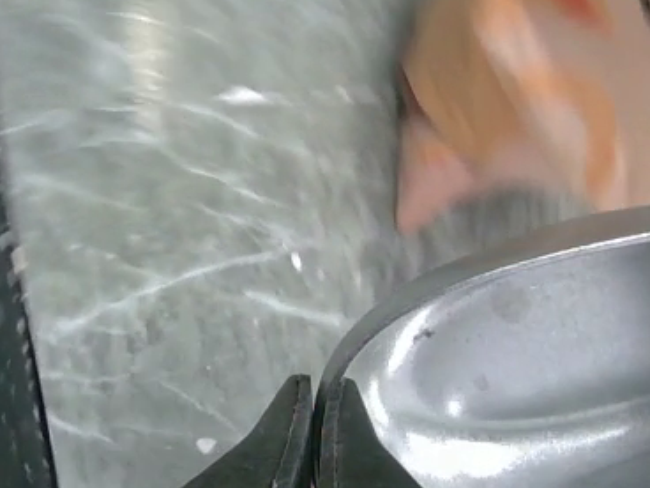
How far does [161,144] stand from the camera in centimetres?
34.0

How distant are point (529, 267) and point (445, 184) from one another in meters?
0.241

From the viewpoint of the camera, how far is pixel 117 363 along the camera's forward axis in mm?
334

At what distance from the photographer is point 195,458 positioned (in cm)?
35.2

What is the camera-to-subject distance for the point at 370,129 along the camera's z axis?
387mm

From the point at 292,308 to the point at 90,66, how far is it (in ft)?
0.500

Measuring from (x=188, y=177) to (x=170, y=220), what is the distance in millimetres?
22

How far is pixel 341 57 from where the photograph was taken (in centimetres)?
37.9

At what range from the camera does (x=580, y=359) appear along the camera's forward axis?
6.07 inches

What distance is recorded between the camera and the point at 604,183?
0.874ft

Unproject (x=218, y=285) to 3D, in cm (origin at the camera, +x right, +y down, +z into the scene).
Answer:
(-5.4, 2.2, 35.4)

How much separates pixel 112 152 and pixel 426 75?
156 millimetres

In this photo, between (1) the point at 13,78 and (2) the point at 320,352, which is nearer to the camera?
(1) the point at 13,78

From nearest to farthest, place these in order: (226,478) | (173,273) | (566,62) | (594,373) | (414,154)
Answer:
(226,478) < (594,373) < (566,62) < (173,273) < (414,154)

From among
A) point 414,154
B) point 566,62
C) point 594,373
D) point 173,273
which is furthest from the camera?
point 414,154

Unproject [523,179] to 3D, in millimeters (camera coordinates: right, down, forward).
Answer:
(97, -31, 339)

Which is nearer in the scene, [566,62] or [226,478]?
[226,478]

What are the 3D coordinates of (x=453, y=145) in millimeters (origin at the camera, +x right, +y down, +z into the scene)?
(65, -49, 357)

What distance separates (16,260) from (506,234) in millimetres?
277

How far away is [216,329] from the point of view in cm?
35.4

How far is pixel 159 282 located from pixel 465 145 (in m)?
0.166

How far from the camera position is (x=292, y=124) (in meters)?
0.368

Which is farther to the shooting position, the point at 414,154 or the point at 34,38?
the point at 414,154
